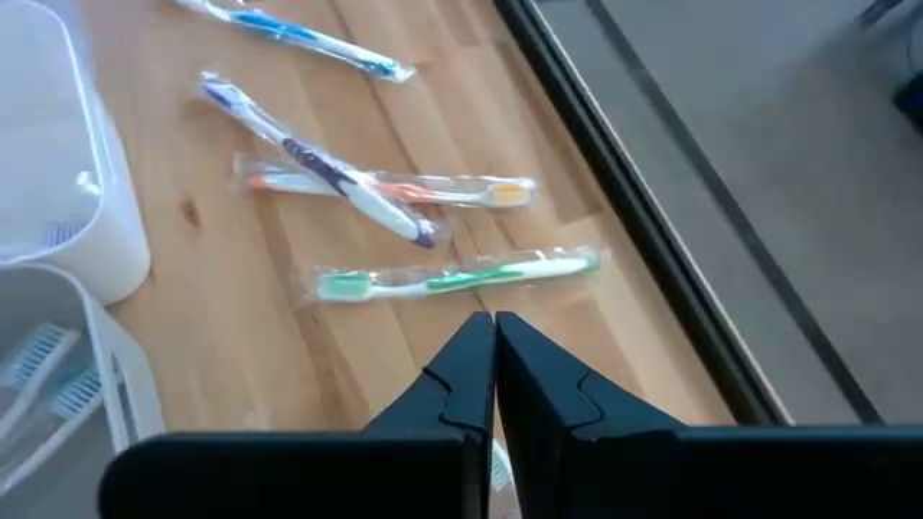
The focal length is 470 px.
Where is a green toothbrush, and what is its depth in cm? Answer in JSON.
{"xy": [348, 287], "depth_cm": 27.9}
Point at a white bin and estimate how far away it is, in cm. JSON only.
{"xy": [78, 201], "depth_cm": 26.4}
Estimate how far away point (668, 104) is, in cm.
166.8
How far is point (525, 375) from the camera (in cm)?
8.0
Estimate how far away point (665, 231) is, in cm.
33.7
